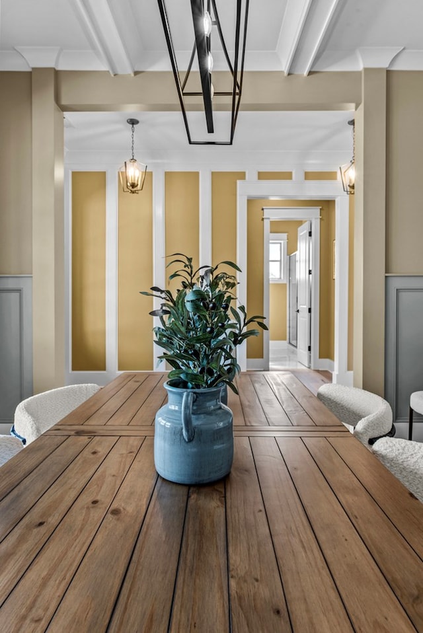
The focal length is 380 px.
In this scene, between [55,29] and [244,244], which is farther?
[244,244]

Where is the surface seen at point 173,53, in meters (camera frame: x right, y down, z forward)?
(-0.12, -0.80, 1.15)

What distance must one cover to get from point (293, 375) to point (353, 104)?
2.08m

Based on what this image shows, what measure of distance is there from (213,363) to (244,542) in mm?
343

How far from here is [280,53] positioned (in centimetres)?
267

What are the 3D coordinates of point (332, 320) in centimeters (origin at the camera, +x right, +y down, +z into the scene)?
(174, 5, 537)

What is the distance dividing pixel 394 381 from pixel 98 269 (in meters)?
3.34

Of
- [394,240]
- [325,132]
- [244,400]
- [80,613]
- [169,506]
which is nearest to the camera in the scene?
[80,613]

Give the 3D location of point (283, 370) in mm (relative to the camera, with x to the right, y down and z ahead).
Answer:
(1034, 777, 5410)

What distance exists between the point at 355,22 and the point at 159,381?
2.51m

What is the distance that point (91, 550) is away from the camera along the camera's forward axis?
64 centimetres

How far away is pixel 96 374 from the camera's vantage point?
4.46 meters

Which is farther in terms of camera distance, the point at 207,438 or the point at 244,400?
the point at 244,400

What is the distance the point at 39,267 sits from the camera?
2.73 metres

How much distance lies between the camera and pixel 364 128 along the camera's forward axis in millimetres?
2682

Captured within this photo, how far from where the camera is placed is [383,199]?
268cm

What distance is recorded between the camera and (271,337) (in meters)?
7.91

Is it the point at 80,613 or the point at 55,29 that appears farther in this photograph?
the point at 55,29

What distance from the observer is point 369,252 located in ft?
8.86

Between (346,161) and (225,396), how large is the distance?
13.3ft

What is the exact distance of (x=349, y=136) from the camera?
154 inches

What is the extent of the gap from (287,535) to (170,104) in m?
2.93

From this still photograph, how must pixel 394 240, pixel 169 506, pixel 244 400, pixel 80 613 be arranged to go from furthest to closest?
pixel 394 240 > pixel 244 400 > pixel 169 506 > pixel 80 613
